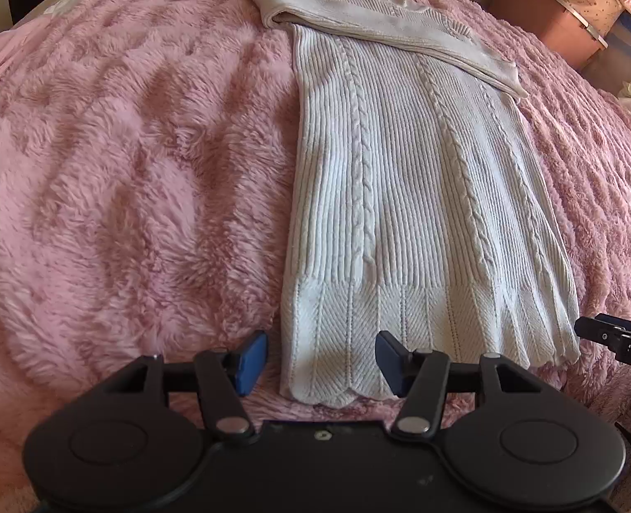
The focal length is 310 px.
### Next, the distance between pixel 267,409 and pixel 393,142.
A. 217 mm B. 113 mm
A

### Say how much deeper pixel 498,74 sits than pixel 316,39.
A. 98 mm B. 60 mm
B

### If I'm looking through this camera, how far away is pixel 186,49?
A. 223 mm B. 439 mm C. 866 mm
A

